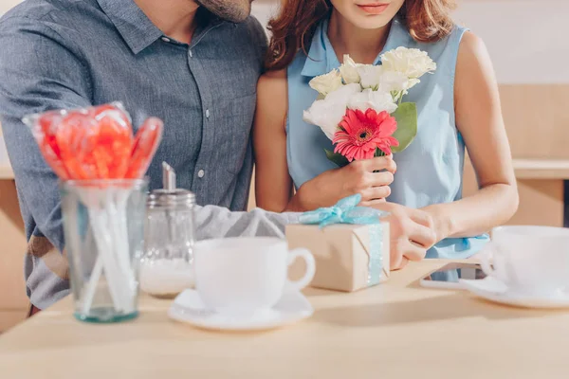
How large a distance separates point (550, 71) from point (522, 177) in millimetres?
771

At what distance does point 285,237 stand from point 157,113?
0.71 meters

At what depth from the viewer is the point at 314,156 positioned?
5.50ft

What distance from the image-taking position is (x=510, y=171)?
1583mm

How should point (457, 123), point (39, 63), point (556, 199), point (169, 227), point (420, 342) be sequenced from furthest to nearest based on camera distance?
point (556, 199) > point (457, 123) > point (39, 63) > point (169, 227) > point (420, 342)

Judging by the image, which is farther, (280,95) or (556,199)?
(556,199)

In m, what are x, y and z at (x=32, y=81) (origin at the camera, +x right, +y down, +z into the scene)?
(-0.50, -0.21, 1.36)

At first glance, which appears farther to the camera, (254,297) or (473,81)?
(473,81)

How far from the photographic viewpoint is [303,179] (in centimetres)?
169

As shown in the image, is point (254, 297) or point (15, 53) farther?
point (15, 53)

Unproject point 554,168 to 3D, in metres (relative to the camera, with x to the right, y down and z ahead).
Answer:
(1.02, -0.08, 2.62)

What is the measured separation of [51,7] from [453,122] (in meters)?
0.95

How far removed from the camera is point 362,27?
155 centimetres

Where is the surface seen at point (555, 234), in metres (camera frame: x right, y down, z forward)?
(0.34, 0.06, 0.88)

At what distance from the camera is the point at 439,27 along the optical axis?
5.40 ft

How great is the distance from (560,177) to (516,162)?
0.27 metres

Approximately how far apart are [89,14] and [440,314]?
1070 mm

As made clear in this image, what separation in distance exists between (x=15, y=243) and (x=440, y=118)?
2.08 m

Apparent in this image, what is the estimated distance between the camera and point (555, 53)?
3.11 metres

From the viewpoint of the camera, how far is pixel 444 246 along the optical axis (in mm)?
1576

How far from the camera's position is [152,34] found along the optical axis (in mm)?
1539

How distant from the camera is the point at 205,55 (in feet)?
5.45

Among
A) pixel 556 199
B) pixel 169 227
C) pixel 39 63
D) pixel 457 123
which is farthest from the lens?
pixel 556 199
